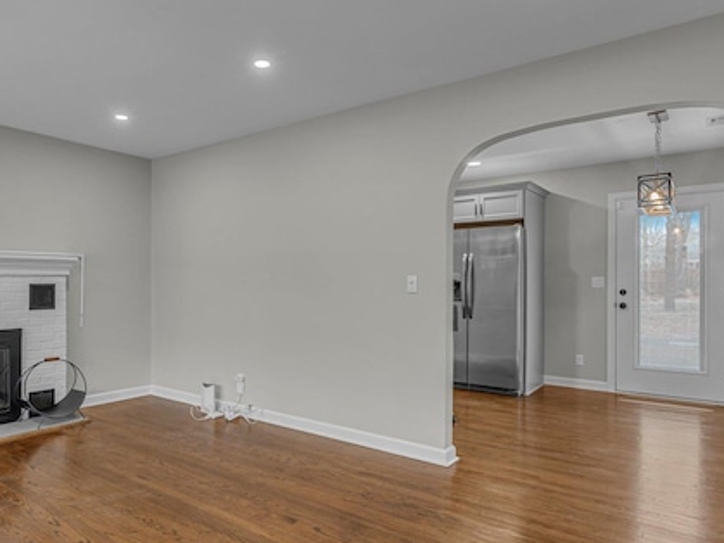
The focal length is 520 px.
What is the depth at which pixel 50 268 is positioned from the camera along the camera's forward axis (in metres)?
4.41

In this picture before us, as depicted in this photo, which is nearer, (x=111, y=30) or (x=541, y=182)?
(x=111, y=30)

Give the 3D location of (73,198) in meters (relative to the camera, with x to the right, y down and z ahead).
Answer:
(-2.77, -0.71, 4.74)

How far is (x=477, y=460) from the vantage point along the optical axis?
3693mm

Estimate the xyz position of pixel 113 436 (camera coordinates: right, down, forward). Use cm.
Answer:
(-199, 132, 387)

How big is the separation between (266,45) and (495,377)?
14.4 feet

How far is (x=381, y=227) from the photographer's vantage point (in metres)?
3.96

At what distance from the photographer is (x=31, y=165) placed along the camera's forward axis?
14.5 feet

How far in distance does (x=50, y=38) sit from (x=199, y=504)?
2717 mm

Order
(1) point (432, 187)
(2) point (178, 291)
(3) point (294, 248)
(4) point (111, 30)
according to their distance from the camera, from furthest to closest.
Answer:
(2) point (178, 291), (3) point (294, 248), (1) point (432, 187), (4) point (111, 30)

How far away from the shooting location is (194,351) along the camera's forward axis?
16.5ft

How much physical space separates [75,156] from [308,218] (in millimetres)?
2443

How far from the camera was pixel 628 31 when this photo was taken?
3.07m

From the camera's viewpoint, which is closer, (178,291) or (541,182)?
(178,291)

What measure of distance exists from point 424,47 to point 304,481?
2.66 metres

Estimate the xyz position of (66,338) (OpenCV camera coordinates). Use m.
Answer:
(-2.81, 0.63, 4.60)

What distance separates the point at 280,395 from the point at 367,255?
1.46 m

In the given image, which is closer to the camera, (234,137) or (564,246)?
(234,137)

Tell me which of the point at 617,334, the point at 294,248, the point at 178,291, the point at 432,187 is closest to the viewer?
the point at 432,187

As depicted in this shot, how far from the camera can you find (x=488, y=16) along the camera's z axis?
284cm

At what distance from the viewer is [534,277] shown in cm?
638

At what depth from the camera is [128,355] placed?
5177 mm

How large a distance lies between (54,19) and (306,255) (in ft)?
7.81
